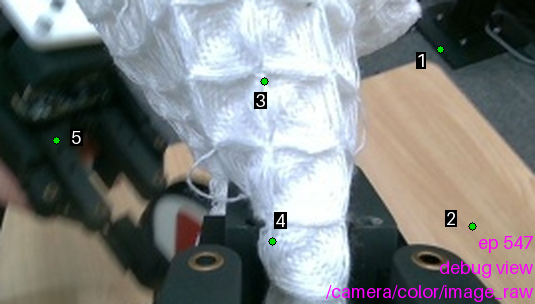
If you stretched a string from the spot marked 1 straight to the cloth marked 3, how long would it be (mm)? 1572
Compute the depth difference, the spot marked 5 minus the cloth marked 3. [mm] 123
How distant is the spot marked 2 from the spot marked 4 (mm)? 442
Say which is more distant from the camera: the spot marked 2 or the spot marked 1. spot marked 1
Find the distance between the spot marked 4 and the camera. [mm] 76
